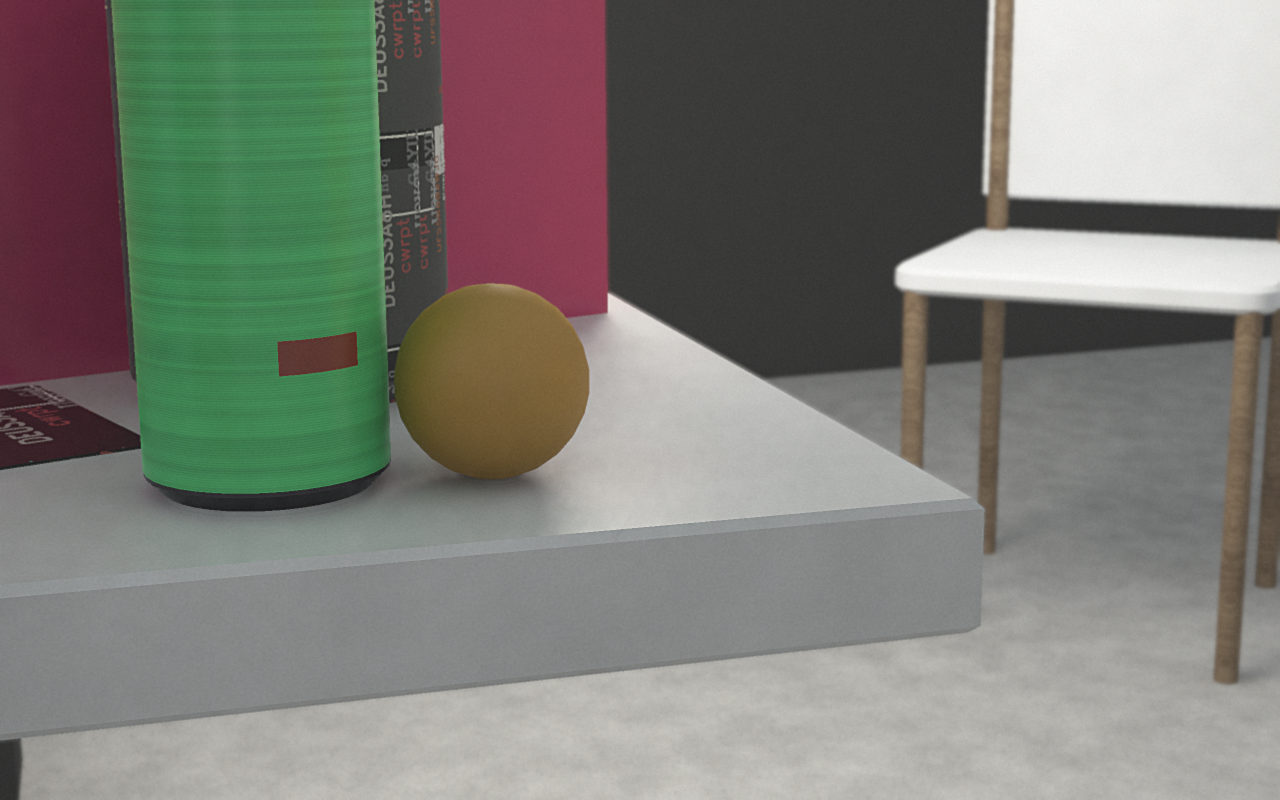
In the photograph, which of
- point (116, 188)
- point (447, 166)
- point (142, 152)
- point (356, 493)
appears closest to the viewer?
point (142, 152)

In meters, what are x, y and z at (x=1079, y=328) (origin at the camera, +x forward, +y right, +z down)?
(4.034, 0.967, -0.157)

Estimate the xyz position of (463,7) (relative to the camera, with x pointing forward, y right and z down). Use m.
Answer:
(0.565, -0.054, -0.121)

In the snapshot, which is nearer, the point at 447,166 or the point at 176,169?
the point at 176,169

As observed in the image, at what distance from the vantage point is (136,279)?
0.377 meters

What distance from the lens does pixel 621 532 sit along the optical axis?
0.365 m

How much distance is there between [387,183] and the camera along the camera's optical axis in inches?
18.18

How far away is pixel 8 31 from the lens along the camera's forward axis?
49.1 cm

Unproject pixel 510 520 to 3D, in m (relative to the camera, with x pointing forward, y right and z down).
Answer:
(0.372, -0.026, 0.024)

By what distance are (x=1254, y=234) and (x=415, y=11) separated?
3964mm

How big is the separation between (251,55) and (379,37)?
3.95 inches

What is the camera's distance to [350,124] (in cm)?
37.2

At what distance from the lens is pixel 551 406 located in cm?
38.7

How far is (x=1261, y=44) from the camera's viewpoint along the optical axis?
2.319 m

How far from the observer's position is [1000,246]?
234.3 cm

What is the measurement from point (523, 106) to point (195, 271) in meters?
0.234

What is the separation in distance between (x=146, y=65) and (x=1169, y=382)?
11.730 ft

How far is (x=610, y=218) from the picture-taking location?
360.8 centimetres

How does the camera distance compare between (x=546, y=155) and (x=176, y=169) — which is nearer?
(x=176, y=169)

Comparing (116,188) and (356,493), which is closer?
(356,493)

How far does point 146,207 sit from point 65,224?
152mm

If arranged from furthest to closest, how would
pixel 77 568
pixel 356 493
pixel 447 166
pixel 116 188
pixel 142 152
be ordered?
pixel 447 166 → pixel 116 188 → pixel 356 493 → pixel 142 152 → pixel 77 568

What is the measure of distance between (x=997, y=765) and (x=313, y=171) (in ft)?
5.366
